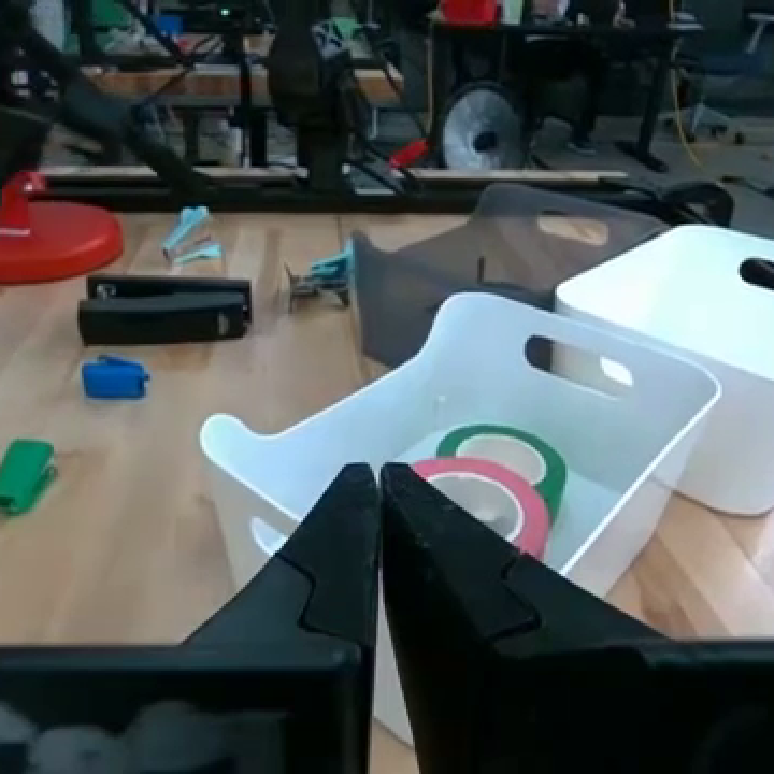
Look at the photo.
The green tape @ (480, 439) and the black stapler @ (140, 310) are 249 millimeters apart.
The range from the camera to the black stapler @ (140, 310) is 473 millimeters.
The overall length of the black stapler @ (140, 310) works out to 116 millimeters.
